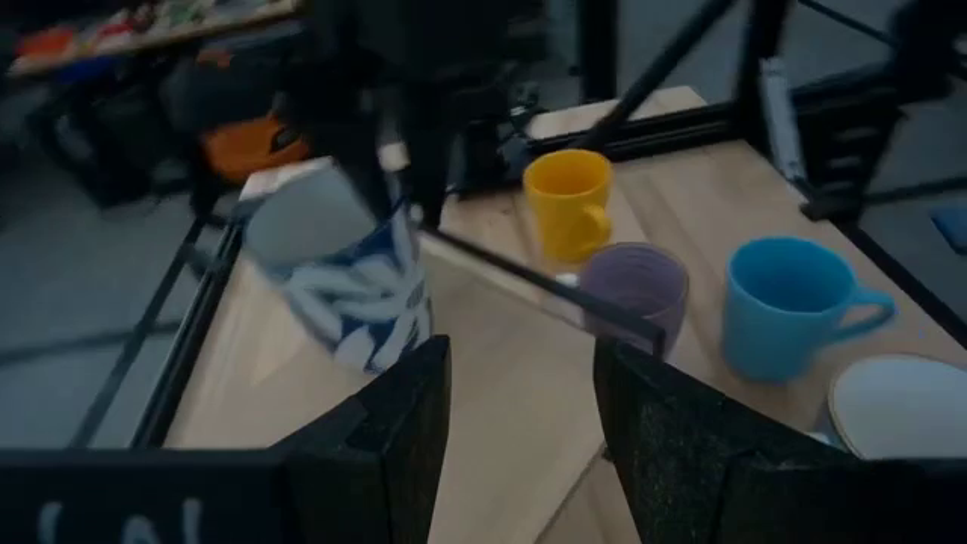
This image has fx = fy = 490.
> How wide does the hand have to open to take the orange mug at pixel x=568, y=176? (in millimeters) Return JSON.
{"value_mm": 77}
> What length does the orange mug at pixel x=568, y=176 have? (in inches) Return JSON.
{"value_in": 4.9}
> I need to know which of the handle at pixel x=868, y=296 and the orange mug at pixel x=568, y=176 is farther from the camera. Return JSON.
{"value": "orange mug"}
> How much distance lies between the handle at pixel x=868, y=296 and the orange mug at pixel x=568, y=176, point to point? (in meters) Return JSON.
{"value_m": 0.295}
